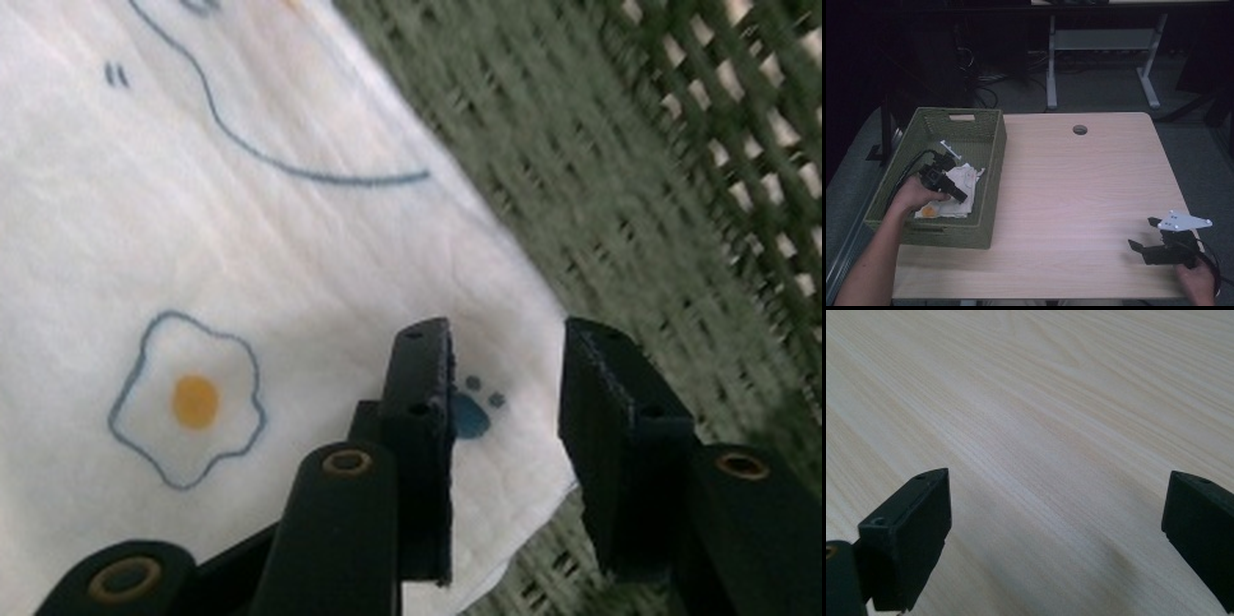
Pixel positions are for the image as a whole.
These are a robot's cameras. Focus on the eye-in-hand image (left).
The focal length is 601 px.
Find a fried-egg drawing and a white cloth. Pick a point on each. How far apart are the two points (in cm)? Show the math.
Fried-egg drawing: at (194, 402), depth ~ 11.3 cm
White cloth: at (48, 277), depth ~ 10.1 cm
Difference in the image plane ~ 3.0 cm
Depth difference = 11.3 - 10.1 = 1.2 cm
Distance = sqrt(difference in the image plane**2 + depth difference**2) = sqrt(3.0**2 + 1.2**2) = 3.2 cm
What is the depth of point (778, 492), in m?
0.066
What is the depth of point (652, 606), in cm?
16.0
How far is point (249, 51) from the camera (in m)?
0.108
